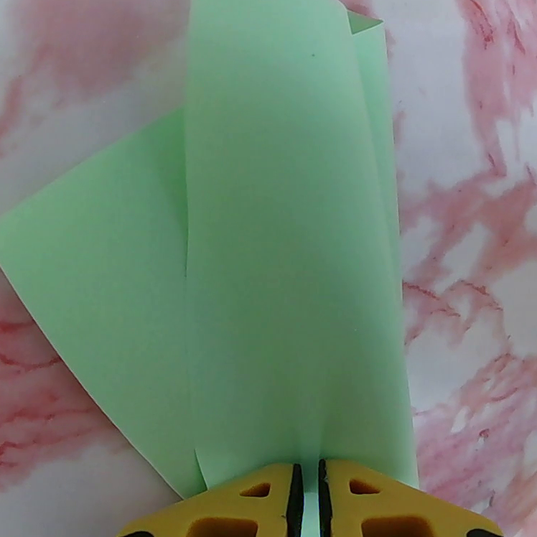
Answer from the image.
Pointing the fingers straight at the paper plane located at [283, 227] calls for a shift of 0.002 m right and 0.047 m up.
Along where the gripper points, the separation between its tips and the paper plane located at [283, 227] is 0.011 m.
